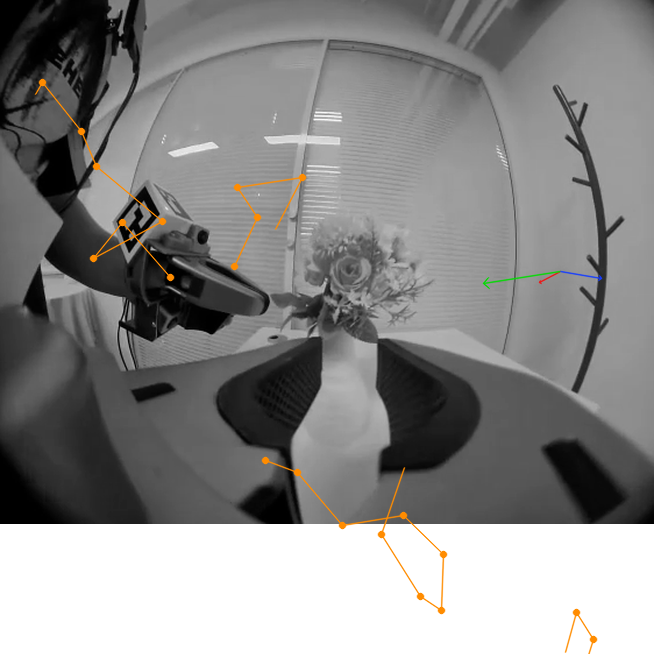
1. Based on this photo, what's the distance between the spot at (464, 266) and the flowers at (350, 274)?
702 millimetres
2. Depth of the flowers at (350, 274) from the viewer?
150 millimetres
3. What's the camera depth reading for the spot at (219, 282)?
151 millimetres
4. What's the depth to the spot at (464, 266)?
596 millimetres
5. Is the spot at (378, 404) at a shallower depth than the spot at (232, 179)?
yes
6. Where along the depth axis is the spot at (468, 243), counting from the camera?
594 millimetres
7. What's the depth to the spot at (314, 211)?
624 millimetres
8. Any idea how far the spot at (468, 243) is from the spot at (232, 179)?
1005 millimetres
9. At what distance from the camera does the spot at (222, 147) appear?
639 millimetres
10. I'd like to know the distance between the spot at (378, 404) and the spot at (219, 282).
313 millimetres
